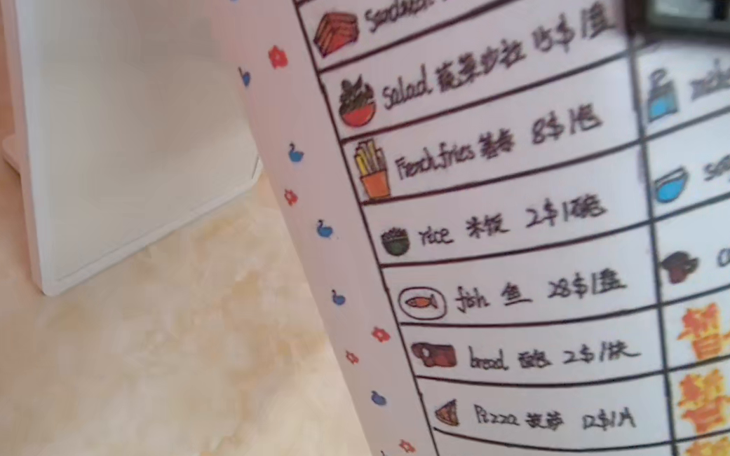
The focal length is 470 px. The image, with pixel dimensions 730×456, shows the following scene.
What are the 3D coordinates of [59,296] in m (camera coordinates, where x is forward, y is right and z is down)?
(0.281, -0.206, 0.043)

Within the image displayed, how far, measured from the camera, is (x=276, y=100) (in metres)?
0.145

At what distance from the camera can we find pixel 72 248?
0.273 meters

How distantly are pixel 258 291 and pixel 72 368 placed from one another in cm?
15.6

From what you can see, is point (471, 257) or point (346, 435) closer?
point (471, 257)

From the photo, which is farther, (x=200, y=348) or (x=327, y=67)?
(x=200, y=348)

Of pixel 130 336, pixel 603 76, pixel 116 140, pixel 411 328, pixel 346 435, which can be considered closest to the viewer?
pixel 603 76

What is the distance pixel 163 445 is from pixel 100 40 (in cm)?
21.8

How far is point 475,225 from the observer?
0.144m

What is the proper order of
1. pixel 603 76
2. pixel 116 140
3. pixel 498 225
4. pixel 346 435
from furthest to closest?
pixel 346 435 > pixel 116 140 > pixel 498 225 > pixel 603 76

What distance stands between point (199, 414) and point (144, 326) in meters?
0.070

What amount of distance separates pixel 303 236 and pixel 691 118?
0.102 m

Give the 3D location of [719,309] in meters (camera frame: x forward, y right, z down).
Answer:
(0.139, 0.087, 0.021)

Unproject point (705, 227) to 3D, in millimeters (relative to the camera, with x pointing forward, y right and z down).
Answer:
(132, 79, 1)

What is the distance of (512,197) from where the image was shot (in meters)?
0.138

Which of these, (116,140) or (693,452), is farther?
(116,140)

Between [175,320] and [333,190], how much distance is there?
0.227 metres

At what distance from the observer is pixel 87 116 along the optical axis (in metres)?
0.225

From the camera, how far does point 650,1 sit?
11.0cm

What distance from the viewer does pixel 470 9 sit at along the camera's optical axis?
0.123m

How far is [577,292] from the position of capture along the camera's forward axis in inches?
5.60

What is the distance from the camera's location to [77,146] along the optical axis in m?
0.231

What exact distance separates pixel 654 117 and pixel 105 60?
218mm
